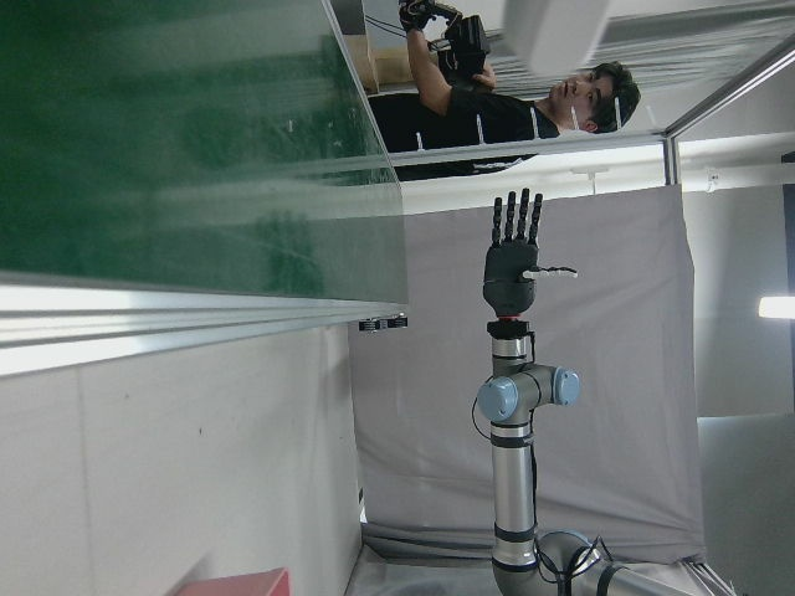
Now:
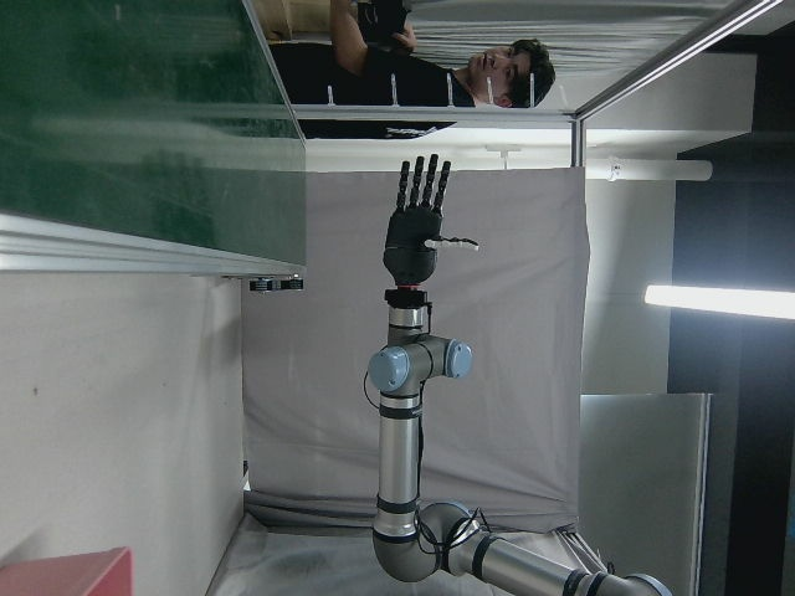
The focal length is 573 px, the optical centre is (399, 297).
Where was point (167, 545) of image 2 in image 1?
[301, 573]
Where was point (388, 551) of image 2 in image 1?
[509, 581]
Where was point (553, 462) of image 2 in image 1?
[673, 489]
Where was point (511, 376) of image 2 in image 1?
[620, 401]
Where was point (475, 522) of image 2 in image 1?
[595, 551]
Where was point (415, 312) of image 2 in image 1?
[518, 342]
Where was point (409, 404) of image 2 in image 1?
[520, 432]
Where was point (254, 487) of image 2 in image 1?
[370, 519]
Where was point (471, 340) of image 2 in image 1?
[577, 367]
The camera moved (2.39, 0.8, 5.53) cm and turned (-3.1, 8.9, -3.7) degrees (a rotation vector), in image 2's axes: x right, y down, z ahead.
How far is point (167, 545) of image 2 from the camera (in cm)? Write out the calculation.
Same point in image 1: (301, 573)
Lens distortion: small
Corrected for the turn = (301, 573) rotated by (3.1, -8.9, 3.7) degrees = (193, 536)
Disparity in x = 193 - 167 = 26 px
Pixels from centre = 193 - 399 = -206 px
Depth = (focal length * move right - pixels from centre * move ahead) / disparity = (573 * 2.39 - (-206) * 5.53) / 26 = (1369.47 - (-1139.18)) / 26 = 2508.65 / 26 = 96.5 cm
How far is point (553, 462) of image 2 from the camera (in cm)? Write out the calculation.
Same point in image 1: (673, 489)
Lens distortion: small
Corrected for the turn = (673, 489) rotated by (3.1, -8.9, 3.7) degrees = (556, 459)
Disparity in x = 556 - 553 = 3 px, too small to triangulate
Estimated depth ≈ 160.6 cm
